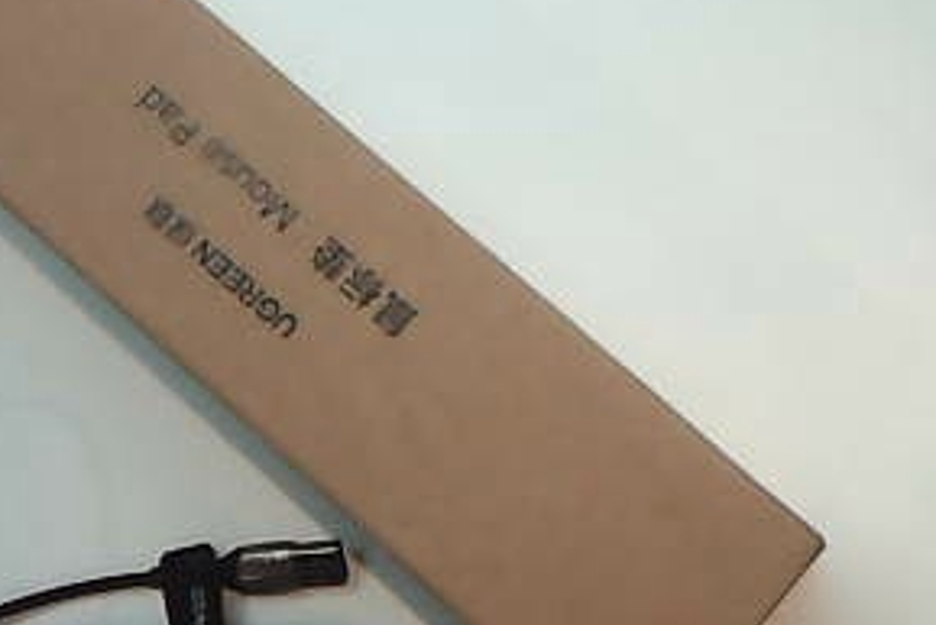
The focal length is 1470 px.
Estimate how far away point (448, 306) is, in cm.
34.0
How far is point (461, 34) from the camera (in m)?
0.42
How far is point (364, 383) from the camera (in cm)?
33.6
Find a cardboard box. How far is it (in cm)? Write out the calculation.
Location: (260, 244)
Opposite edges: (184, 368), (370, 152)
Size in the image = sqrt((370 - 184)^2 + (368 - 152)^2) = 285 px
Real size: about 6.5 cm
Depth = focal length * real size / size in the image = 1470 * 6.5 / 285 = 33.5 cm
